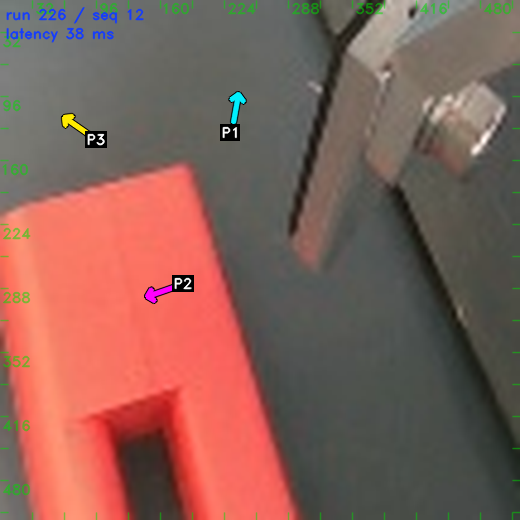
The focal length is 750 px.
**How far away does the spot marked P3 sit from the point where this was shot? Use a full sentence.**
In camera coordinates, the spot marked P3 has a depth of 25.0 cm.

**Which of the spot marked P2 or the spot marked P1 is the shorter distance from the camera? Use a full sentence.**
Between the spot marked P2 and the spot marked P1, the one that comes first in depth is the spot marked P2.

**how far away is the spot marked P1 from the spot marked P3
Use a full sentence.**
The actual distance between the spot marked P3 and the spot marked P1 is close to 6.3 cm.

